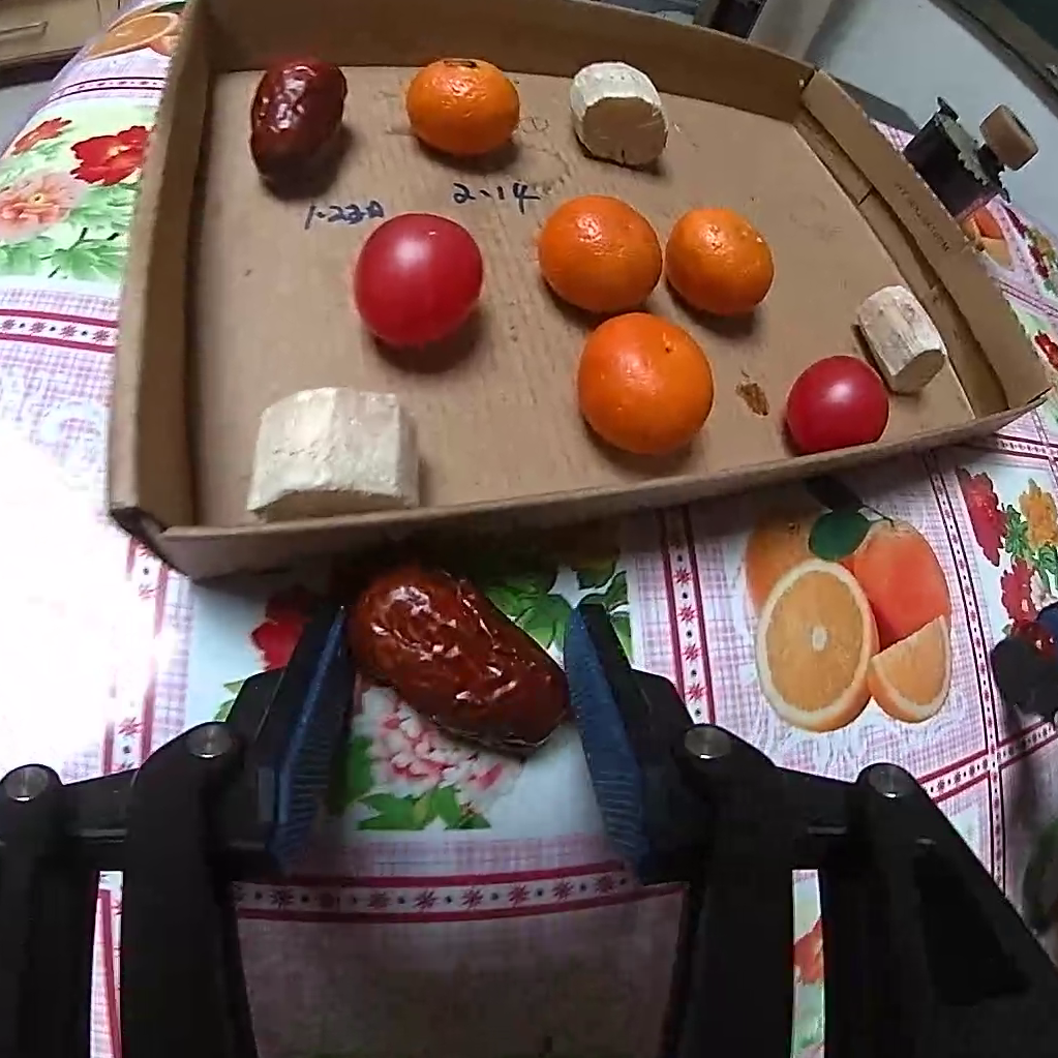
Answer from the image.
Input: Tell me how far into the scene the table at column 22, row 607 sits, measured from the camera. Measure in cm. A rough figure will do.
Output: 11cm
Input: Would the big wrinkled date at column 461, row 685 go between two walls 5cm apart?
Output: yes
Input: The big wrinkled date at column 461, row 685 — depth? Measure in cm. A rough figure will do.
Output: 11cm
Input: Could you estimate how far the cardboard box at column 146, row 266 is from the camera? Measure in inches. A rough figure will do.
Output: 4in
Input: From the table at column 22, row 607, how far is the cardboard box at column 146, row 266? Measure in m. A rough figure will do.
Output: 0.08m
